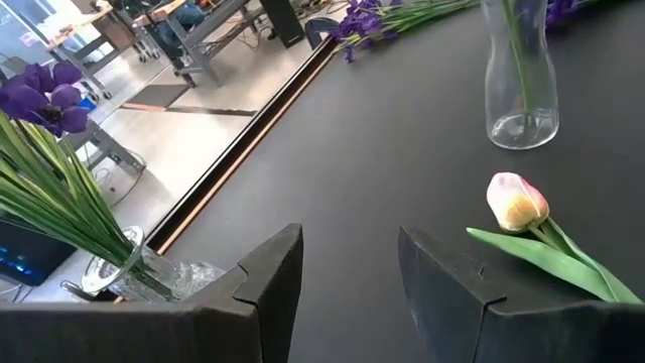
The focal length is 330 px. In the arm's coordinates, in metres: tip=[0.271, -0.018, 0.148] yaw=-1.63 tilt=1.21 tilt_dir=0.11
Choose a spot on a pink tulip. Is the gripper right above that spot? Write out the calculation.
Pink tulip: pixel (518, 203)
Going straight down, the gripper lands: below the image
Offset right in the image ≈ 0.084 m
Offset up in the image ≈ 0.092 m
Image right, in the arm's axes = (cos(yaw), sin(yaw)) = (cos(-1.63), sin(-1.63)) = (-0.059, -0.998)
Image up, in the arm's axes = (-sin(yaw), cos(yaw)) = (0.998, -0.059)
Move = offset right · image right + offset up · image up = 0.084 · (-0.059, -0.998) + 0.092 · (0.998, -0.059) = (0.087, -0.089) m
Target = tip + move = (0.271, -0.018) + (0.087, -0.089) = (0.358, -0.107) m
Distance to move = √(0.087² + (-0.089)²) = 0.124 m
Lined up (within 0.02 m)? 0.124 ≥ 0.02, so no
